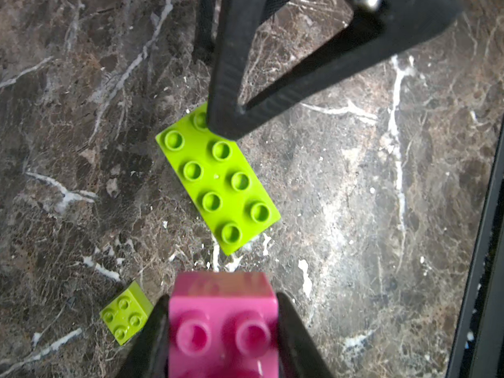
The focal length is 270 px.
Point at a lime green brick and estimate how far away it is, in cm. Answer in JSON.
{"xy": [217, 176], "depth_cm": 12.9}
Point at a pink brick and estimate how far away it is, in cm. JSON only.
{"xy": [222, 363], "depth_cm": 7.6}
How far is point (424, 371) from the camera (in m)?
0.240
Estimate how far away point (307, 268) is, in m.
0.247
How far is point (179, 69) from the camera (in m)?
0.262
